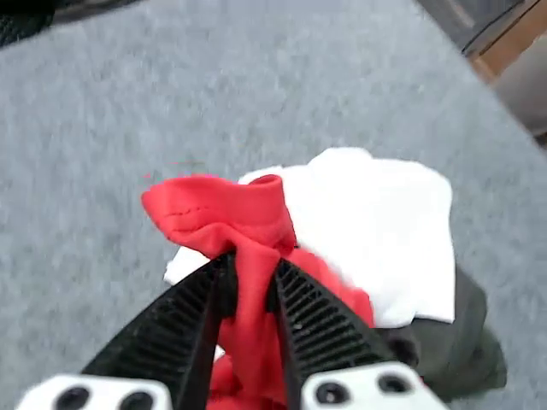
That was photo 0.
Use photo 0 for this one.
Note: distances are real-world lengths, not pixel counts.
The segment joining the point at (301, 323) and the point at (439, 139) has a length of 312 mm.
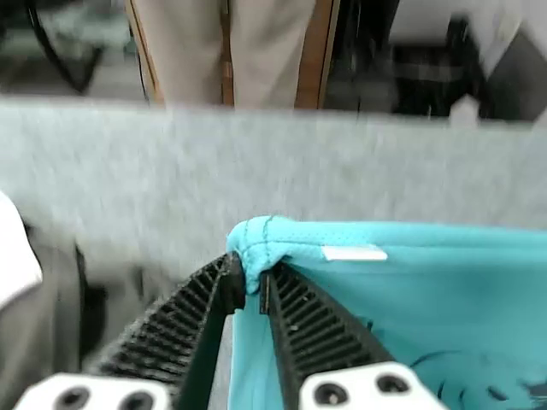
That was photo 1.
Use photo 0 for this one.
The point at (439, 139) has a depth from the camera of 354 mm.
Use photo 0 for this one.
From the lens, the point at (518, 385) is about 276 mm away.
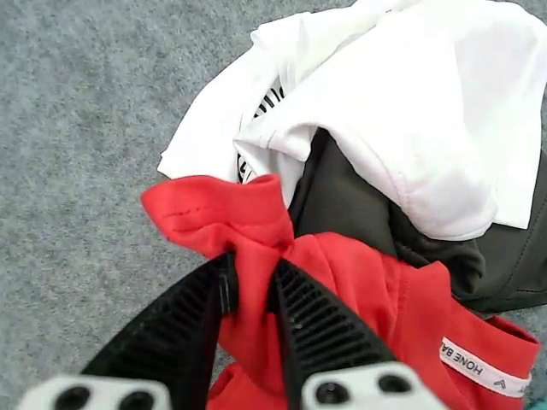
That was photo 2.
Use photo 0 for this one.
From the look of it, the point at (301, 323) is 94 mm from the camera.
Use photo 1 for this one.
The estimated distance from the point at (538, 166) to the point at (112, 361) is 333 mm.
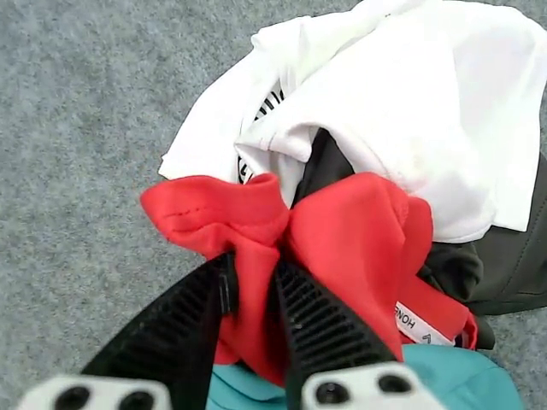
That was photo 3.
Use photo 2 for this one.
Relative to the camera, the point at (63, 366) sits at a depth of 245 mm.
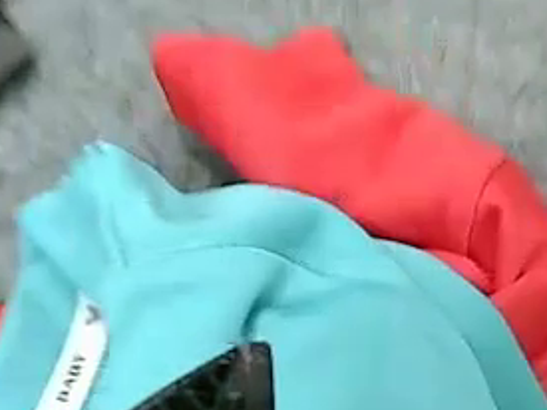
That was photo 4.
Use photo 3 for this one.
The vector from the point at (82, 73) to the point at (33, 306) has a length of 154 mm.
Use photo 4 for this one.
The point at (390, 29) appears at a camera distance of 271 mm.
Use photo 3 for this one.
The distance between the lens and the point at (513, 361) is 235 mm.
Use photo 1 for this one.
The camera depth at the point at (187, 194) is 312 mm.
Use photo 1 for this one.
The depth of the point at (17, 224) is 294 mm.
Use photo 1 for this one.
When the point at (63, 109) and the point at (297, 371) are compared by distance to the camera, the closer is the point at (297, 371).
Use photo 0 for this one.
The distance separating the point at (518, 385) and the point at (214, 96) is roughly 333 mm.
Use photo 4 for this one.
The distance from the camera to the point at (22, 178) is 246 mm.
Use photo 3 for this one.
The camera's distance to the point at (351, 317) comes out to 95 mm.
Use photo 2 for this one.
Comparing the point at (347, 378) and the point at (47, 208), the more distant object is the point at (47, 208).
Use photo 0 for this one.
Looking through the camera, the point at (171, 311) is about 97 mm away.
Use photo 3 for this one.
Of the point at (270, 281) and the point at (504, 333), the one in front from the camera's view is the point at (270, 281).
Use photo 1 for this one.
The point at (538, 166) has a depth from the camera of 301 mm.
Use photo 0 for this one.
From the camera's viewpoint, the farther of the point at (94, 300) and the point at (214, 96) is the point at (214, 96).
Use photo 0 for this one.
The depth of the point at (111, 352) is 84 mm.
